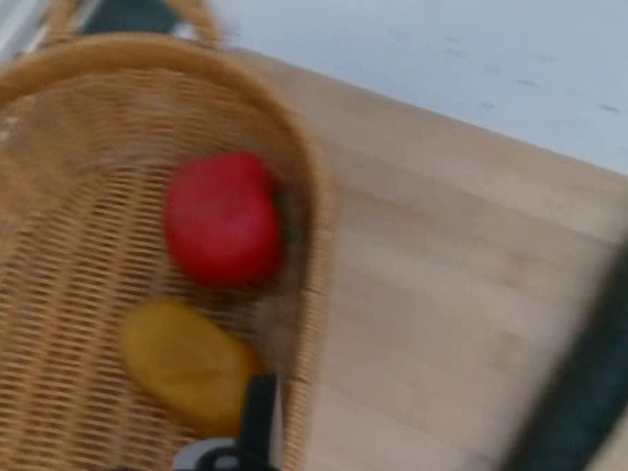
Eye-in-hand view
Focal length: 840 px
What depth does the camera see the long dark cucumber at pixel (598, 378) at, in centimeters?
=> 40.4
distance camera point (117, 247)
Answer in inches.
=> 19.9
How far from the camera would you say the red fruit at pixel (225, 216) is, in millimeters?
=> 428
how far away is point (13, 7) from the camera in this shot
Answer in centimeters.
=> 65.7
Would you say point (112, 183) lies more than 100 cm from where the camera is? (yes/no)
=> No
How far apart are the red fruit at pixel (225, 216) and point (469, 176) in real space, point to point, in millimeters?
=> 170
